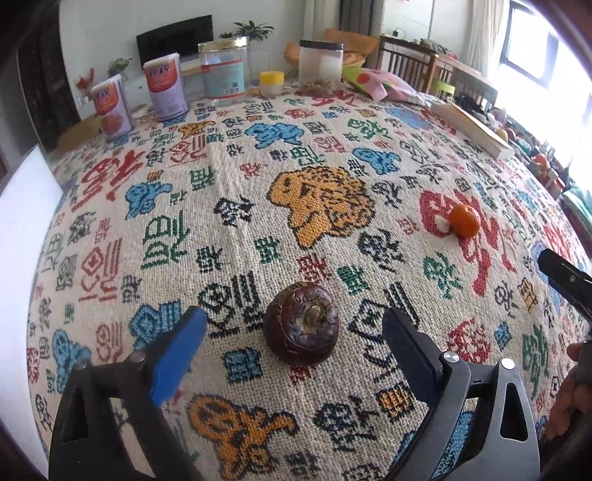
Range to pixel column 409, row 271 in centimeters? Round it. Close to 15 cm.
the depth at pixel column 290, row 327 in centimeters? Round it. Looks like 11 cm.
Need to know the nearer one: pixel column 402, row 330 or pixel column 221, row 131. Closer: pixel column 402, row 330
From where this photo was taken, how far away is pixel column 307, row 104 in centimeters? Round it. That's 34 cm.
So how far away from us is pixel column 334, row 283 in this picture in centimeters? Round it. About 15 cm from the camera.
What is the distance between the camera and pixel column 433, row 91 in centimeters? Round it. About 133 cm from the camera.
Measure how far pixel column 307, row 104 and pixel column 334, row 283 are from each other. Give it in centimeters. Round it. I'd say 33 cm.
